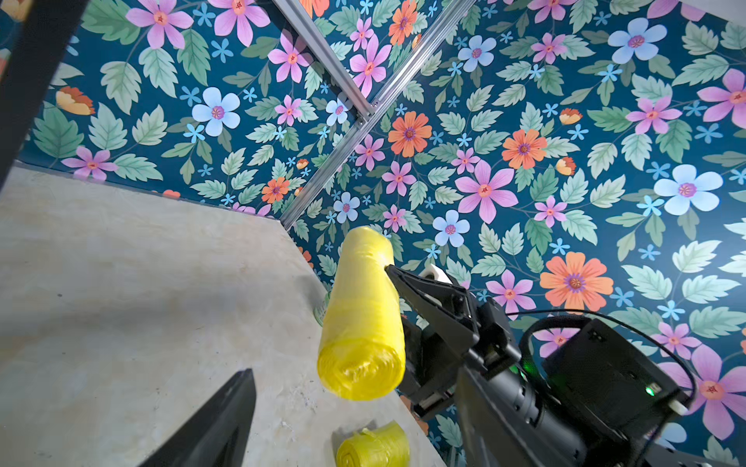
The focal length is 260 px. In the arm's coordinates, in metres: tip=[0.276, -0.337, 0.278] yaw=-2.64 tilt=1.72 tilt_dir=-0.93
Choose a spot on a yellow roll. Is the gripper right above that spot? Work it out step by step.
Yellow roll: at (361, 349)
Spot straight below the gripper: below the image
Error right in the image ≈ 0.012 m
Error up in the image ≈ 0.041 m
Image right, in the arm's axes = (cos(yaw), sin(yaw)) = (cos(-2.64), sin(-2.64)) = (-0.877, -0.481)
Image up, in the arm's axes = (-sin(yaw), cos(yaw)) = (0.481, -0.877)
Move = error right × image right + error up × image up = 0.012 × (-0.877, -0.481) + 0.041 × (0.481, -0.877) = (0.009, -0.042) m
New position = tip + move = (0.276, -0.337) + (0.009, -0.042) = (0.285, -0.379) m
Length of the move = √(0.009² + (-0.042)²) = 0.043 m
Lined up (within 0.02 m)? 0.043 ≥ 0.02, so no
